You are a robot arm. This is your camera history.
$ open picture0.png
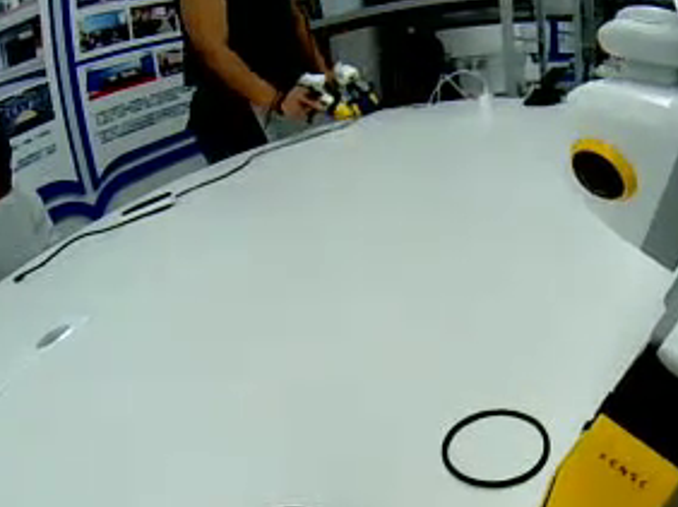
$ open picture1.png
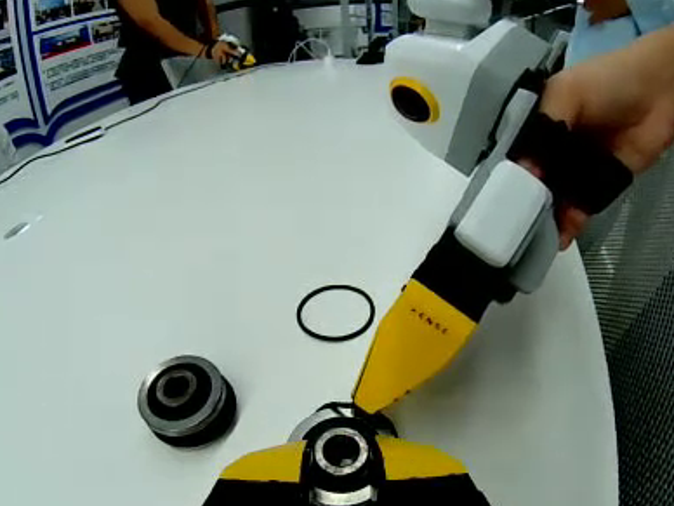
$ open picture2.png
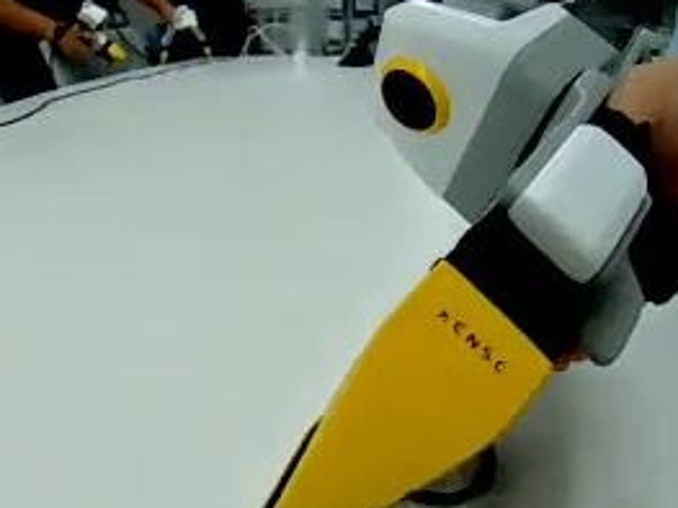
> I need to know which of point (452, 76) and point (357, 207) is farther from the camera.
Point (357, 207), I'd say.
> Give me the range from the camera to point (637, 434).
About 197 millimetres from the camera.
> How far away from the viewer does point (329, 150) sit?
I'd say 544 millimetres.
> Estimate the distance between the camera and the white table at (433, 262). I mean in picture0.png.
About 364 millimetres.
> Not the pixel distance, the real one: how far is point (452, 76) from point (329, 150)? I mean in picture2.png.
It's about 389 millimetres.
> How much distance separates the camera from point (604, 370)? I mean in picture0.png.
207 millimetres, roughly.
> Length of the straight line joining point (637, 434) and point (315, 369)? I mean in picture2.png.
That's roughly 143 millimetres.
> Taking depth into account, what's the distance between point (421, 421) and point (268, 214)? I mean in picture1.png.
210 millimetres
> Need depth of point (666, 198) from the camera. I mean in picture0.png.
Somewhere near 128 millimetres.
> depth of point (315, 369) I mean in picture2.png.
It's about 224 millimetres away.
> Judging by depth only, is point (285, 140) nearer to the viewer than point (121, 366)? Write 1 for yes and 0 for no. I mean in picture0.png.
0
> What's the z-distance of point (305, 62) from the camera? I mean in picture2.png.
About 1383 millimetres from the camera.
